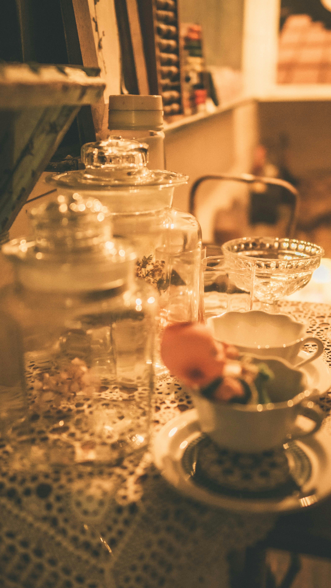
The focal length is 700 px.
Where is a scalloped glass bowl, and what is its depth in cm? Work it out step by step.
Pixel: (276, 264)
Opposite edges: (223, 252), (313, 271)
Apparent span = √((313 - 223)² + (271 - 252)²) = 92 px
Actual span ≈ 10.5 cm
Distance = focal length × actual span / apparent span = 700 × 10.5 / 92 = 79.9 cm
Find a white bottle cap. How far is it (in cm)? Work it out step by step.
Pixel: (135, 112)
Opposite edges: (109, 112), (163, 113)
Apparent span = √((163 - 109)² + (113 - 112)²) = 54 px
Actual span ≈ 6.2 cm
Distance = focal length × actual span / apparent span = 700 × 6.2 / 54 = 80.4 cm
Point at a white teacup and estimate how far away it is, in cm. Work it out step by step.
Pixel: (261, 416)
Opposite edges: (203, 431), (311, 395)
Apparent span = √((311 - 203)² + (431 - 395)²) = 114 px
Actual span ≈ 9.0 cm
Distance = focal length × actual span / apparent span = 700 × 9.0 / 114 = 55.3 cm
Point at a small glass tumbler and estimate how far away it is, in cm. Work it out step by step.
Pixel: (226, 286)
Opposite edges: (205, 321), (241, 258)
Apparent span = √((241 - 205)² + (321 - 258)²) = 73 px
Actual span ≈ 8.6 cm
Distance = focal length × actual span / apparent span = 700 × 8.6 / 73 = 82.5 cm
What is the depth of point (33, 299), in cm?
57.0
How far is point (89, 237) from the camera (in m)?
0.550
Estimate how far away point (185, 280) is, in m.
0.785
